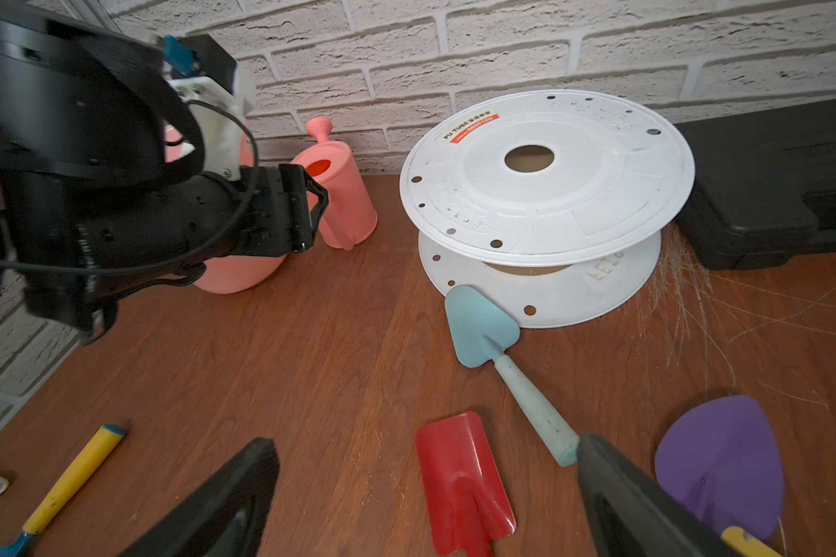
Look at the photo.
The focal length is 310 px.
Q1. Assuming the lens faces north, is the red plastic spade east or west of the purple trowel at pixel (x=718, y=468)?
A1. west

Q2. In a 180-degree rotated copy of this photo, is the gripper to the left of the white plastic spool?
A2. no

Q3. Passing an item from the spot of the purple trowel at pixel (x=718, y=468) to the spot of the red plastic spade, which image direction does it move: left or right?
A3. left

